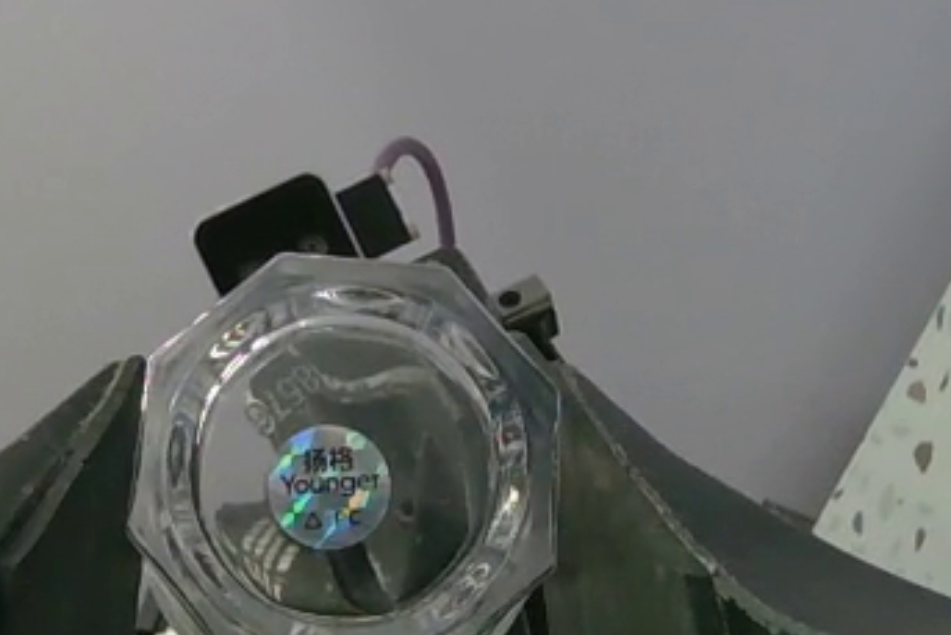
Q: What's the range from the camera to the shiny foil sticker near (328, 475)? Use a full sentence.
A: Looking through the camera, the shiny foil sticker near (328, 475) is about 128 millimeters away.
